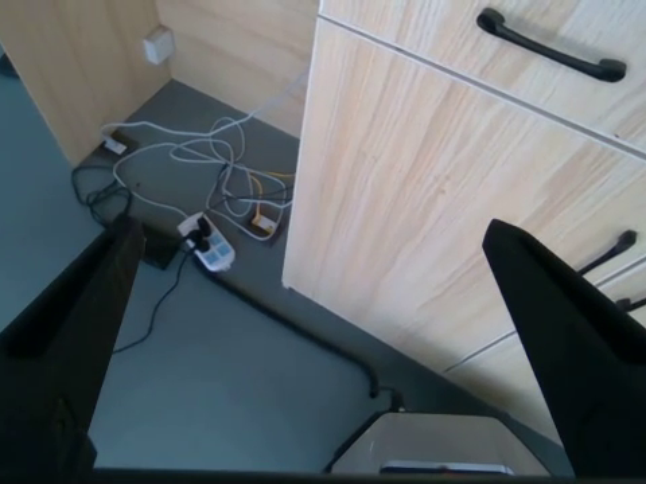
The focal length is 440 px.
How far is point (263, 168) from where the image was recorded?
4.067 ft

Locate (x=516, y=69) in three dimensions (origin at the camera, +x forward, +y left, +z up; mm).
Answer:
(432, -177, 159)

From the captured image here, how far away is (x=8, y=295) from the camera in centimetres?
98.7

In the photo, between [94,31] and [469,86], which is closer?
[469,86]

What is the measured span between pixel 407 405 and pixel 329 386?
0.176 metres

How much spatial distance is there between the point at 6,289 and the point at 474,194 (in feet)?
3.382

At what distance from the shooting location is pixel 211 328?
103.2 centimetres

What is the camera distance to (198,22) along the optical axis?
1136mm

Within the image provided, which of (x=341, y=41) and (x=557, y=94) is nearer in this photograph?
(x=557, y=94)

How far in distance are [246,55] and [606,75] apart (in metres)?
0.936

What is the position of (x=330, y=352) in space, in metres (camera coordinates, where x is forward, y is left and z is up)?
(1.045, -0.018, -0.259)

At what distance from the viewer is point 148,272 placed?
3.541 feet

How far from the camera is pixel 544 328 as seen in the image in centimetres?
10.9

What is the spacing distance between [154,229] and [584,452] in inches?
44.62

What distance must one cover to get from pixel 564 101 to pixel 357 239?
39.2 cm

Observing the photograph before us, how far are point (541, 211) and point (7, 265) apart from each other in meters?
1.118

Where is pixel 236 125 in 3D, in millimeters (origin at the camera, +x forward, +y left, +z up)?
(1297, 251, 338)

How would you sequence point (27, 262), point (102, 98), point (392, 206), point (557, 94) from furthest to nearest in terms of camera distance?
point (102, 98) > point (27, 262) > point (392, 206) > point (557, 94)

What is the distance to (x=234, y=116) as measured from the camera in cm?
131.2

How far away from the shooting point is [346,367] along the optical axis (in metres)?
1.037

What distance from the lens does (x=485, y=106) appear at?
0.475 m

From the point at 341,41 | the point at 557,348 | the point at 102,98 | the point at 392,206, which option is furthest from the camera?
the point at 102,98
